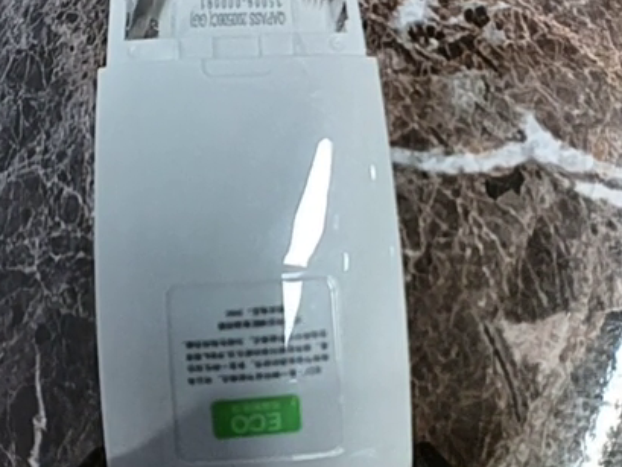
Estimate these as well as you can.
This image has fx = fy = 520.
The distance between the lens and the remote control located at <253, 333> is 8.6 centimeters.
The distance between the lens and the point at <41, 47> is 14.2 centimeters.
From the camera's viewpoint, the farther of the point at <224, 175> and the point at <481, 17> is the point at <481, 17>.
Along the camera's viewing axis, the point at <108, 273> is 8.5 centimeters out.
